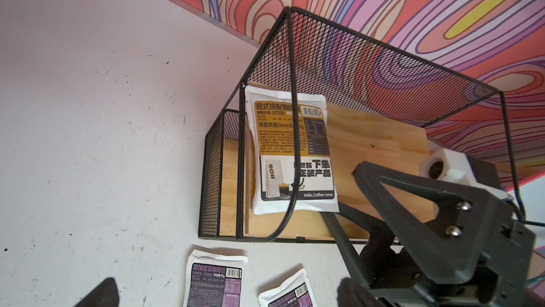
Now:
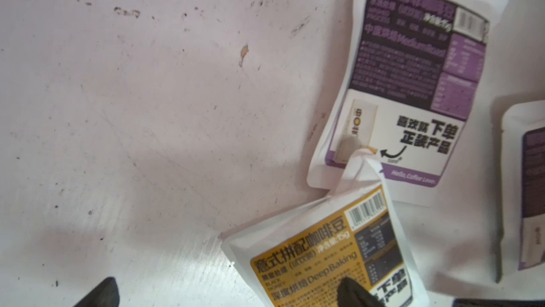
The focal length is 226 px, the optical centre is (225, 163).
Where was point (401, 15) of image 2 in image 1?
[203, 276]
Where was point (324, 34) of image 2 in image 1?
[178, 283]
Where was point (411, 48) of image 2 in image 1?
[209, 287]
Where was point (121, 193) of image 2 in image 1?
out of view
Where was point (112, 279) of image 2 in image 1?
on the gripper
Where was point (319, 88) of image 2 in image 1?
[177, 306]
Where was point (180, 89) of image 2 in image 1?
out of view
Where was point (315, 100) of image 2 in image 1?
out of view
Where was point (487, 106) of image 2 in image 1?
[255, 294]
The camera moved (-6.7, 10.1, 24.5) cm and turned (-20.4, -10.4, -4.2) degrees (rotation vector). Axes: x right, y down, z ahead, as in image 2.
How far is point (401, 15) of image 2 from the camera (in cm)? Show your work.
Same point in image 1: (203, 276)
Lens distortion: small, but non-square pixels can throw off triangulation
Estimated depth ≈ 11.8 cm
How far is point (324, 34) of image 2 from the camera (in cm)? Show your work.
Same point in image 1: (178, 283)
Lens distortion: small, but non-square pixels can throw off triangulation
Estimated depth ≈ 12.5 cm
